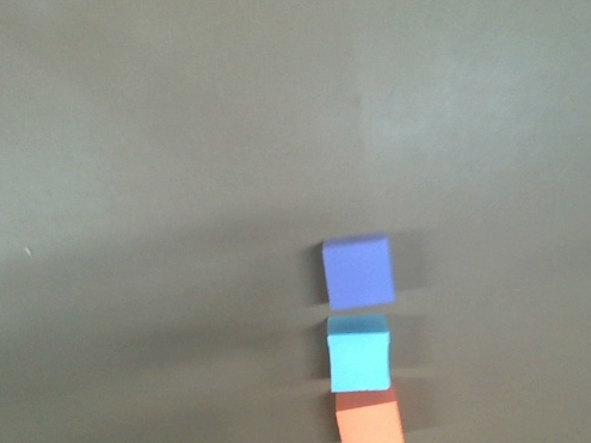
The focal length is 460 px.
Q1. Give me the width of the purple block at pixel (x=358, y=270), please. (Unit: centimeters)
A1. 6.3

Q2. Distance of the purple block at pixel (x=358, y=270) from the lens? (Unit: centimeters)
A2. 42.8

